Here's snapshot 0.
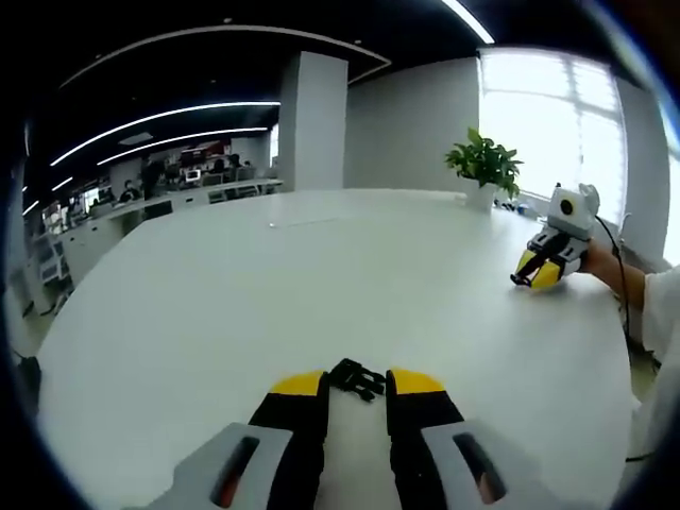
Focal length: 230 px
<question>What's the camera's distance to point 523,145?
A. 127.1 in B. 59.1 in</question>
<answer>B.</answer>
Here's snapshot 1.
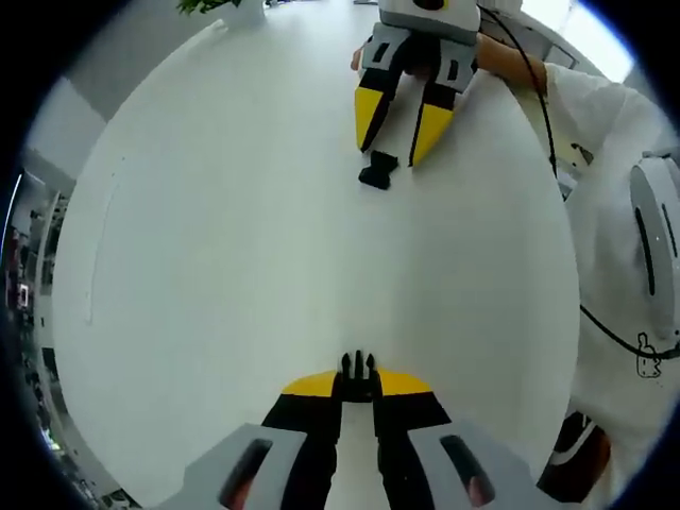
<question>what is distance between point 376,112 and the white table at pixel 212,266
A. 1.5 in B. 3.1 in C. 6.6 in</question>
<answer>C.</answer>
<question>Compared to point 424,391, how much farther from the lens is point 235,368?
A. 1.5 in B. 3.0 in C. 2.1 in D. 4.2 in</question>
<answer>C.</answer>
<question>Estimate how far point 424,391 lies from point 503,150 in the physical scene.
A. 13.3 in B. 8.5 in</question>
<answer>B.</answer>
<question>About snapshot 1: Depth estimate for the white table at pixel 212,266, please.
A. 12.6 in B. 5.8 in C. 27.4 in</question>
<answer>B.</answer>
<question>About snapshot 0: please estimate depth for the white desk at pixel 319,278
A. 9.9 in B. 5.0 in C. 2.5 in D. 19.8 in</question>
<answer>A.</answer>
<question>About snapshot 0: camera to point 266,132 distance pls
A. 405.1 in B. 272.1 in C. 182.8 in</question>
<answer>C.</answer>
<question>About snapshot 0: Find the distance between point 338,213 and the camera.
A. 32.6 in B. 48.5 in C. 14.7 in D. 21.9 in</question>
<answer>D.</answer>
